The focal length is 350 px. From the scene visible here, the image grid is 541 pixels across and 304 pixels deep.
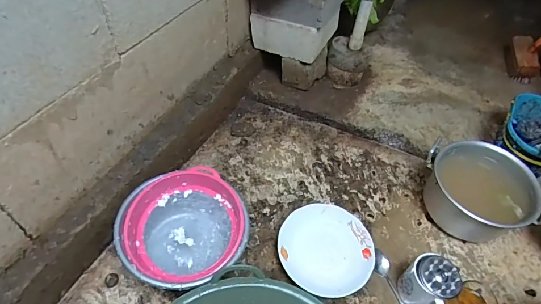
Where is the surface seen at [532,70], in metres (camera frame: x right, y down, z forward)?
(0.819, -0.255, 1.097)

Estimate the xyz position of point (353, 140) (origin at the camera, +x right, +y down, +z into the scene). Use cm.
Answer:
(22.4, -3.0, 94.7)

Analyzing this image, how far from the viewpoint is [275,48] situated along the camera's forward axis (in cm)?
93.4

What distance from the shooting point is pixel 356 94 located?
102.2 centimetres

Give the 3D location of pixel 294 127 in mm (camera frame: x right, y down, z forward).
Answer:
(66, -66, 963)

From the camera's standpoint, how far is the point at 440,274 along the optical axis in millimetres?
629

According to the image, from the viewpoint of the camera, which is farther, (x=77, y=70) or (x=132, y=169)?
(x=132, y=169)

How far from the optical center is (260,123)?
3.145ft

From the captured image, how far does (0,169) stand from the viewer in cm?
47.0

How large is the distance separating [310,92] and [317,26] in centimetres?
20.9

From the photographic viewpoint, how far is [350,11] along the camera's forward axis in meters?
1.038

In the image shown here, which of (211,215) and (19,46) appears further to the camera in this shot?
(211,215)

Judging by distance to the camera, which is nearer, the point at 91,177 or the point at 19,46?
the point at 19,46

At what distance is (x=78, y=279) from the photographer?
0.658 meters

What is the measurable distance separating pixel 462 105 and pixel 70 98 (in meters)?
0.993

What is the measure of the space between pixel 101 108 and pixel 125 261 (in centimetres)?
25.9

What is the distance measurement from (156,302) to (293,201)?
35.2 centimetres

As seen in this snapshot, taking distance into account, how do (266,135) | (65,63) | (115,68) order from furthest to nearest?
(266,135)
(115,68)
(65,63)

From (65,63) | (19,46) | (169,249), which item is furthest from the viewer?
(169,249)

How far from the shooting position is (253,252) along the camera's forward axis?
732 mm

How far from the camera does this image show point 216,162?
2.838 feet

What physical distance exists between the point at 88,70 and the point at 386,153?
0.709m

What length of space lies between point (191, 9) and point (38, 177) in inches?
16.38
